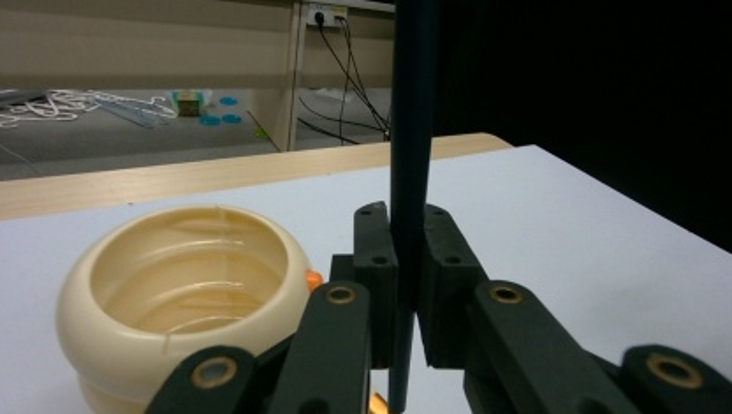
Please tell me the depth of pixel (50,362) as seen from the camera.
About 21.7 centimeters

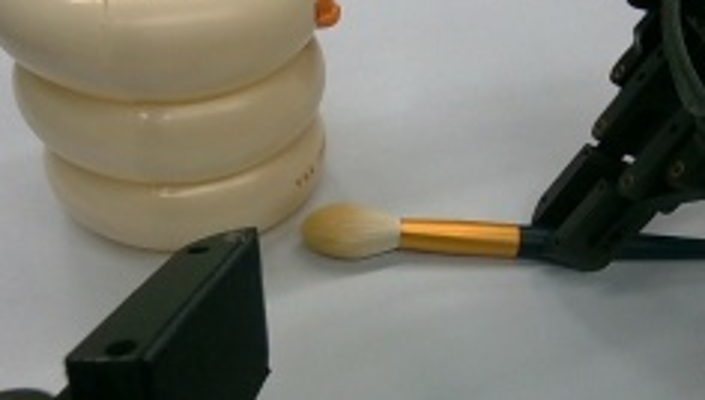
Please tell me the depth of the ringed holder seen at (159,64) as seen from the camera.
About 19.1 centimeters

